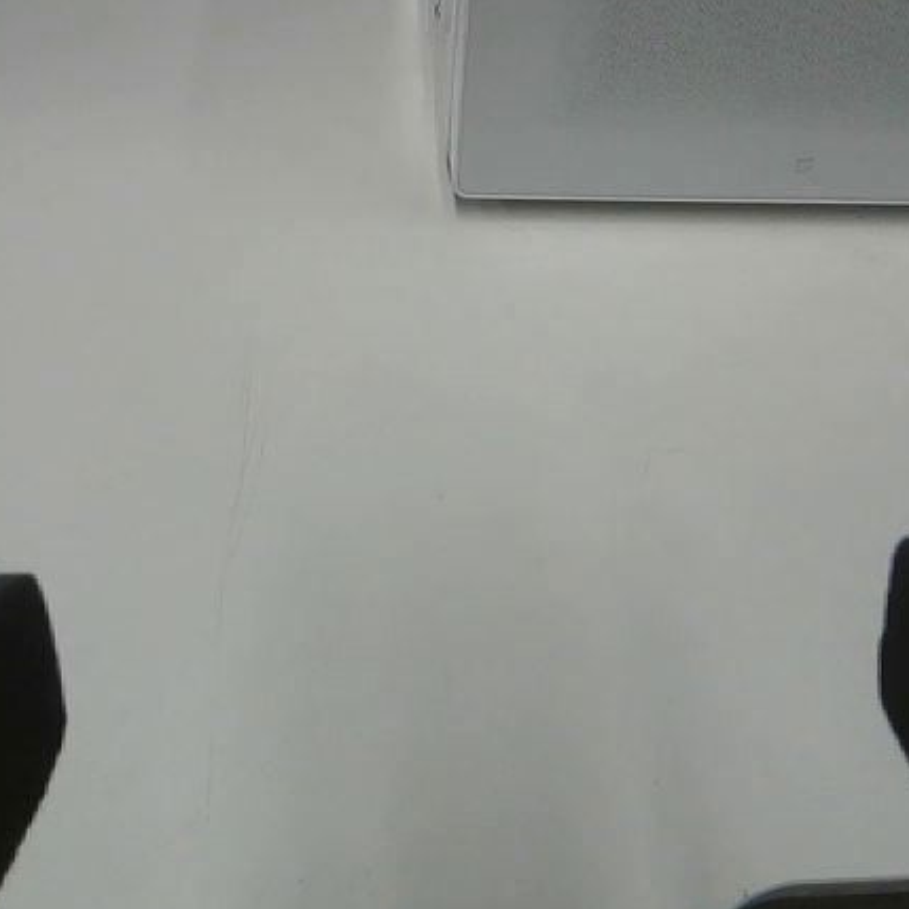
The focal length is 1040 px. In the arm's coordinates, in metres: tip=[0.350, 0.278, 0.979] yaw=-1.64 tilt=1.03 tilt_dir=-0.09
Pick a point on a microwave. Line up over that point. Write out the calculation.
Microwave: at (799, 60)
Where the gripper would land: below the image
Gap right in the image ≈ 0.159 m
Gap up in the image ≈ 0.364 m
Image right, in the arm's axes = (cos(yaw), sin(yaw)) = (cos(-1.64), sin(-1.64)) = (-0.069, -0.998)
Image up, in the arm's axes = (-sin(yaw), cos(yaw)) = (0.998, -0.069)
Move = gap right * image right + gap up * image up = 0.159 * (-0.069, -0.998) + 0.364 * (0.998, -0.069) = (0.352, -0.184) m
Target = tip + move = (0.350, 0.278) + (0.352, -0.184) = (0.702, 0.094) m
Distance to move = sqrt(0.352^2 + (-0.184)^2) = 0.397 m
Already lined up (within 0.02 m)? 0.397 >= 0.02, so no
